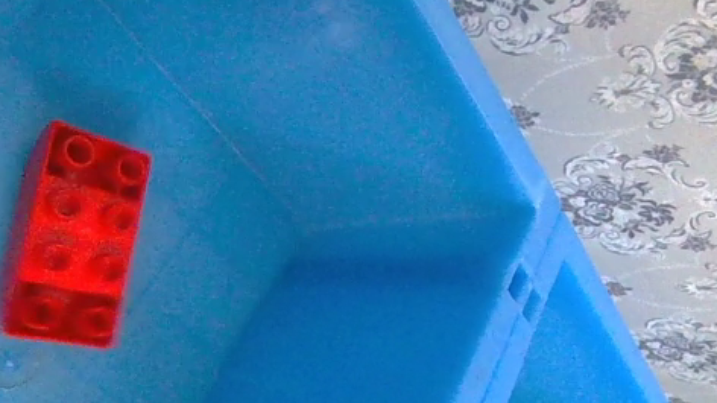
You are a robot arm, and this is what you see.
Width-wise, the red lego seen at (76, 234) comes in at 3 cm.
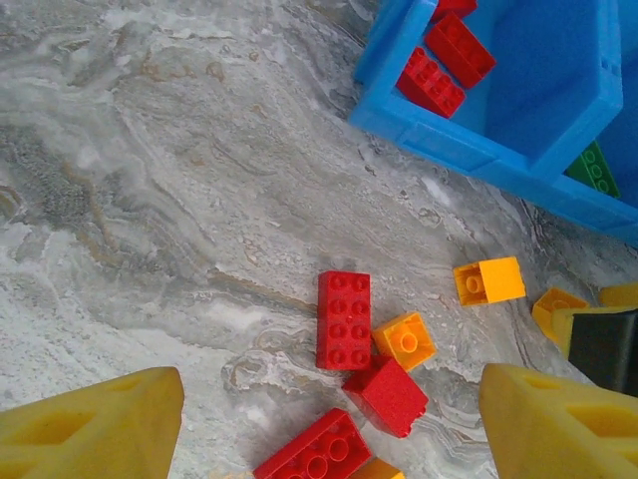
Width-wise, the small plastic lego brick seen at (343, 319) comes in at 4 cm.
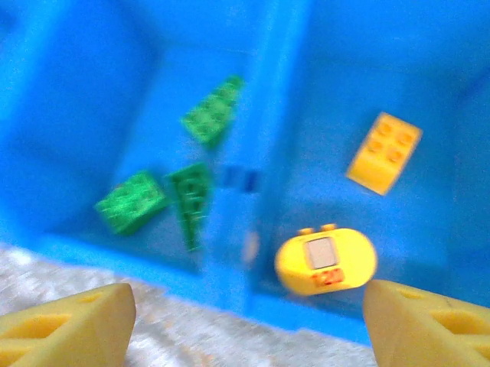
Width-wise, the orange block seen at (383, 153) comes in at 3 cm.
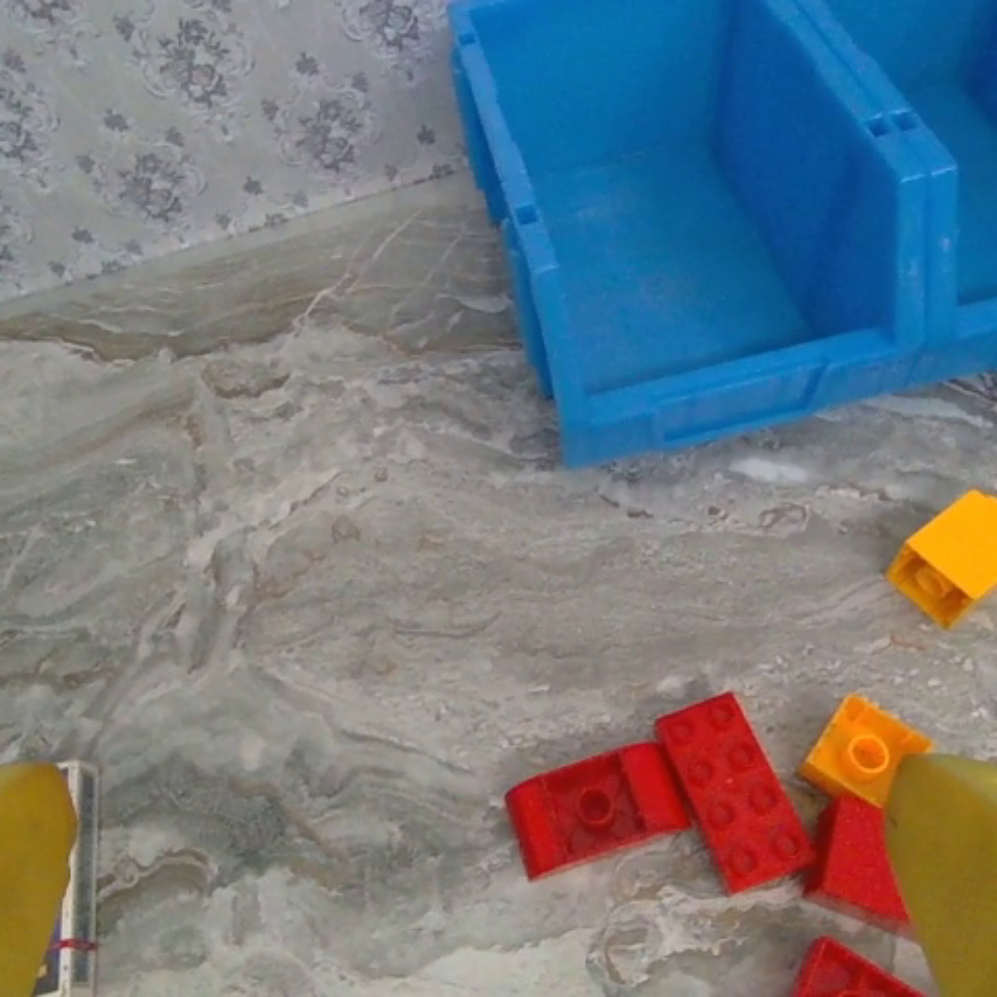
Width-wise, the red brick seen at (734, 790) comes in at 3 cm.
